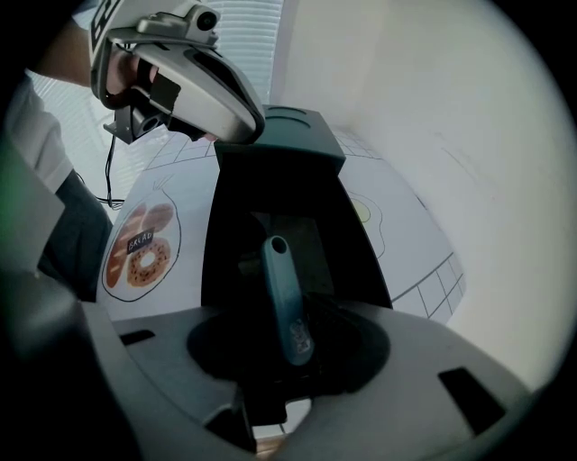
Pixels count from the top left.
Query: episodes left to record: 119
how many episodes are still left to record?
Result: there are 119 episodes left to record.
Query: Measure the straight-line distance from the point at (172, 212) to the open black box near (270, 176). Reply in plain English.
Result: Measured in 3D, the distance from the point at (172, 212) to the open black box near (270, 176) is 14.0 cm.
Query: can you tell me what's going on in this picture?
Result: a gripper camera looks down at a slim teal handled object over an open dark box on a white printed table covering, with another gripper held up at the upper left.
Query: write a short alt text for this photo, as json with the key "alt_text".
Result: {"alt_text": "wrist camera view of a teal handled item in front of an open dark box on a printed white table covering"}
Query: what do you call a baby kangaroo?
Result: a joey
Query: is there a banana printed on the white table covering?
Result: no, i don't see a banana printed on it.
